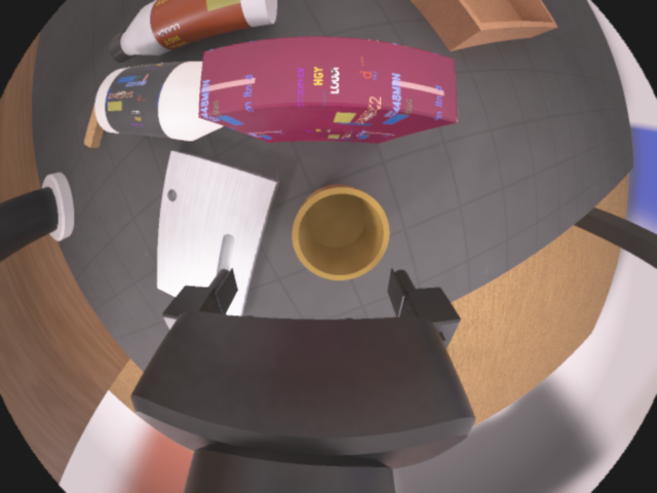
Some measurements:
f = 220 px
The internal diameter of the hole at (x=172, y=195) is 10 mm.
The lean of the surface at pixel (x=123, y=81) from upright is 70 deg.
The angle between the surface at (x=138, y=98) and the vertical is 82 deg.
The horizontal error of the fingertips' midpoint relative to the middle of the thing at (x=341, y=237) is 31 mm.
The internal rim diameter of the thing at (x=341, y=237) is 49 mm.
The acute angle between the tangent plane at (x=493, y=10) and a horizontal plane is 0 deg.
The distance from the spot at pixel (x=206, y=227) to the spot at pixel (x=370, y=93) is 149 mm.
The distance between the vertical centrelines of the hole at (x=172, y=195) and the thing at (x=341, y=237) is 131 mm.
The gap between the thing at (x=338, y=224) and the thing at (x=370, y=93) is 29 mm.
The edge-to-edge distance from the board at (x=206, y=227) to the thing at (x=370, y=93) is 24 mm.
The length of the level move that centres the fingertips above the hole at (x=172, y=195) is 122 mm.
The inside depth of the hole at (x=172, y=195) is 6 mm.
